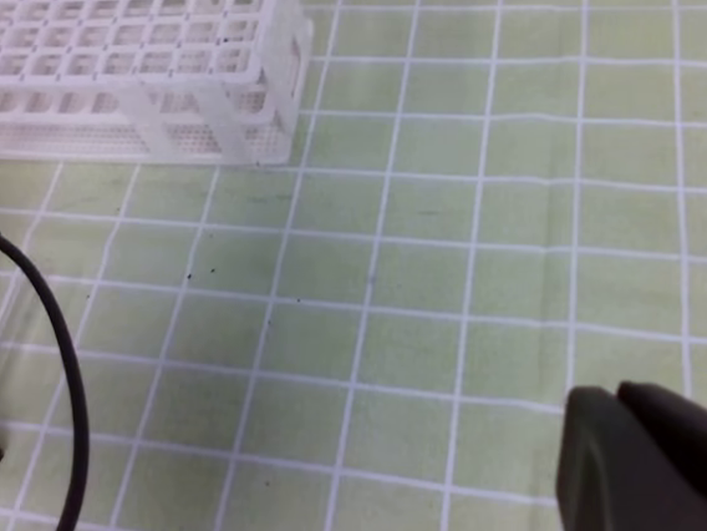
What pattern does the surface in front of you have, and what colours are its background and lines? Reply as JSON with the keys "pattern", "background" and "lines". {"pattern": "grid", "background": "green", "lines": "white"}
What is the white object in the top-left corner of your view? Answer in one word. Rack
What depth does the camera see the holder near <126, 76> at? Roughly is fine. Reply in plain English. Somewhere near 0.37 m.
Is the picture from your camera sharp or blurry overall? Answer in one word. Blurry
